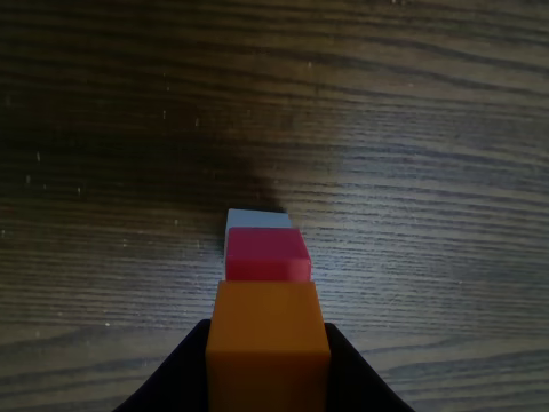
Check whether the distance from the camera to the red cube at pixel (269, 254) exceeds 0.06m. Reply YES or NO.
YES.
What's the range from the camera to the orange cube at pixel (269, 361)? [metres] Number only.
0.075
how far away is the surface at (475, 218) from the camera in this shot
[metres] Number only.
0.169
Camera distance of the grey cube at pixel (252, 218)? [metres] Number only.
0.154
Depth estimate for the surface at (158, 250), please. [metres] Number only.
0.161
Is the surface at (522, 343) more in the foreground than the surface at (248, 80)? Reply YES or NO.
NO.
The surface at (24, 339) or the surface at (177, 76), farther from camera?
surface at (24, 339)
